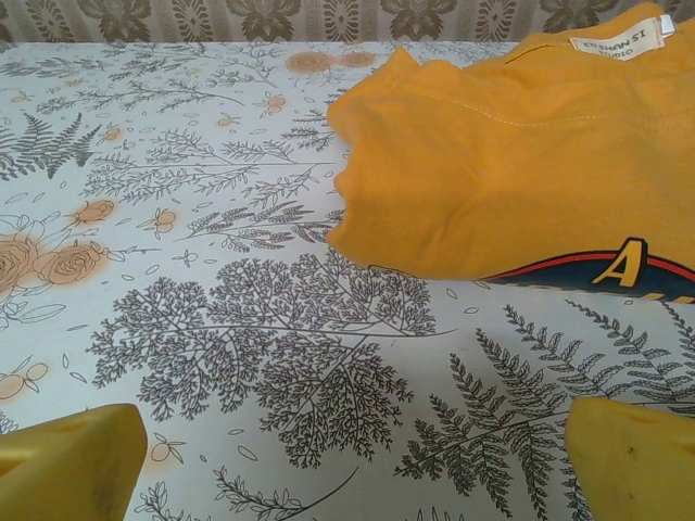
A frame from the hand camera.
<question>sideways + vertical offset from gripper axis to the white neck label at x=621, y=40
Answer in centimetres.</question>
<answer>right 13.4 centimetres, up 8.2 centimetres</answer>
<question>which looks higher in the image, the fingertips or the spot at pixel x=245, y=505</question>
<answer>the fingertips</answer>
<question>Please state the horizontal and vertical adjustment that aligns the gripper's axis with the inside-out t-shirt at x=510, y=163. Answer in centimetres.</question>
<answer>right 6.7 centimetres, up 3.4 centimetres</answer>
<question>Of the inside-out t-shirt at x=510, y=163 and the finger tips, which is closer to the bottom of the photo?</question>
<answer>the finger tips</answer>
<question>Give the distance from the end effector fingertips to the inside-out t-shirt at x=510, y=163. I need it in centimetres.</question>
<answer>roughly 13.1 centimetres</answer>
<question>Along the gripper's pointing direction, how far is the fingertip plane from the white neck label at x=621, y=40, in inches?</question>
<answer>roughly 6.4 inches</answer>
